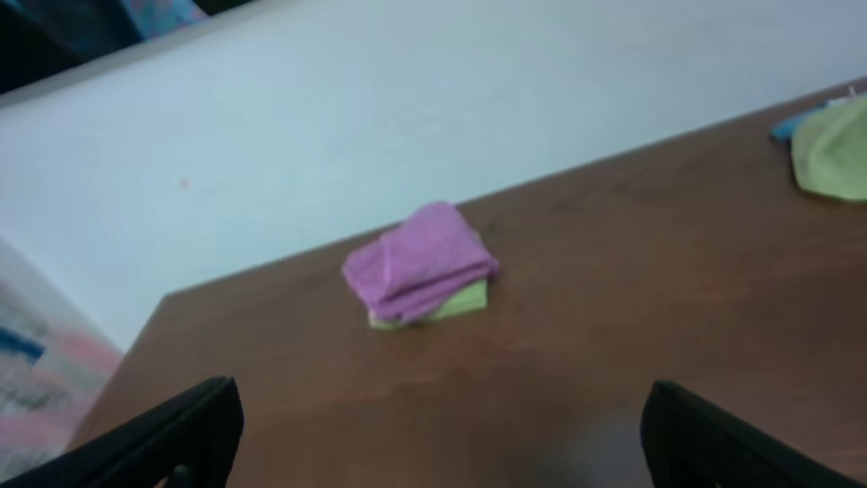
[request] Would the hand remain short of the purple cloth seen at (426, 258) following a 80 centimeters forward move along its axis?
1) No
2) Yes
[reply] 1) No
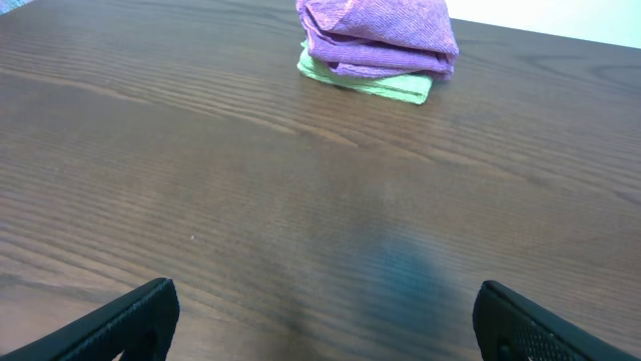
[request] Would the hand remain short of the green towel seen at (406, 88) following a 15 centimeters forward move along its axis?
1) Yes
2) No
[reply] 1) Yes
